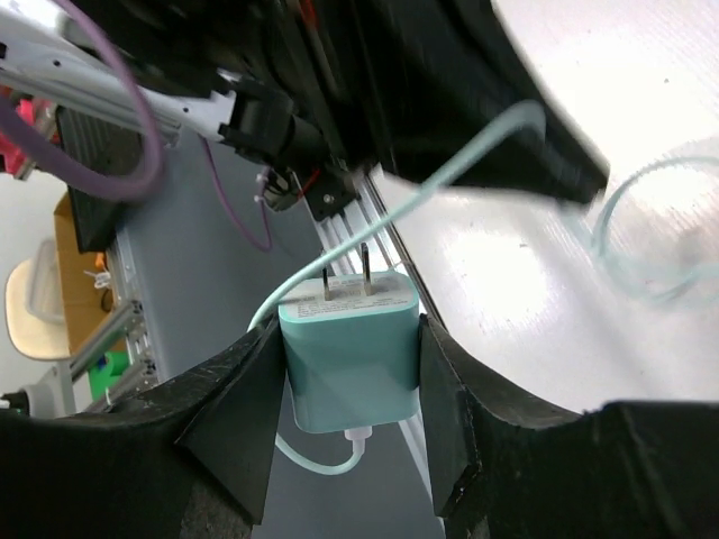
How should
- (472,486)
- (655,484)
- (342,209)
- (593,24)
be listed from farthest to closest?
(342,209)
(593,24)
(472,486)
(655,484)

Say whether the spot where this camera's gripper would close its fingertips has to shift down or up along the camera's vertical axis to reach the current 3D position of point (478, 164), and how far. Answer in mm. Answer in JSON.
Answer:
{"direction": "up", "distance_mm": 60}

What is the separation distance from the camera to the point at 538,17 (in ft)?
1.447

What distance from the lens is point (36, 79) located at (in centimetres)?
40.5

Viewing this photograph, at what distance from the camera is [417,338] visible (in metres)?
0.132

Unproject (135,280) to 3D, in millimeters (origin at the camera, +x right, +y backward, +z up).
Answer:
(-445, -837, -25)

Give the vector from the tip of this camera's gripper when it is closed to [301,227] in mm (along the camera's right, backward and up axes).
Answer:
(-85, -447, 72)

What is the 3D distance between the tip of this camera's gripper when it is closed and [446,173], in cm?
7.6

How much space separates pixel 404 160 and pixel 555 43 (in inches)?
13.37

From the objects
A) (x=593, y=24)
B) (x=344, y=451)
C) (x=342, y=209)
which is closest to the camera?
(x=593, y=24)

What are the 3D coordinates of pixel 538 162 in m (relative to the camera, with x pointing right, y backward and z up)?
(0.063, -0.162, 0.039)

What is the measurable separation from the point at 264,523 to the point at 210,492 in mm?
592

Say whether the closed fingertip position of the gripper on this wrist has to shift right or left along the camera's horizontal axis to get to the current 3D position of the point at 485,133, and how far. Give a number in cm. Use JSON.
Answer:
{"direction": "right", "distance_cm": 4.8}

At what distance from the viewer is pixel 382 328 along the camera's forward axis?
0.127 m

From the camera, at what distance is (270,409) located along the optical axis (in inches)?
4.60

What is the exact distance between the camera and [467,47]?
0.507 feet

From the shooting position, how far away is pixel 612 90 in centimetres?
39.4

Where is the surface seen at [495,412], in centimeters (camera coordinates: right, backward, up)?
(2.0, -6.9, -2.3)

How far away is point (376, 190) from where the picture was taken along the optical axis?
1.747 ft

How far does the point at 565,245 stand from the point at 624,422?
1.330 ft

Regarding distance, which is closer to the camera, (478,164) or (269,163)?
(478,164)

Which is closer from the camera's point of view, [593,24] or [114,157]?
[593,24]

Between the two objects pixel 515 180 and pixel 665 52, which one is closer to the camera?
pixel 515 180

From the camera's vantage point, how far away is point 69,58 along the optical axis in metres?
0.388

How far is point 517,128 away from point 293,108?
0.402m

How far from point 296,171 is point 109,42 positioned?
0.342 m

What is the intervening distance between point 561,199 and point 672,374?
26.7cm
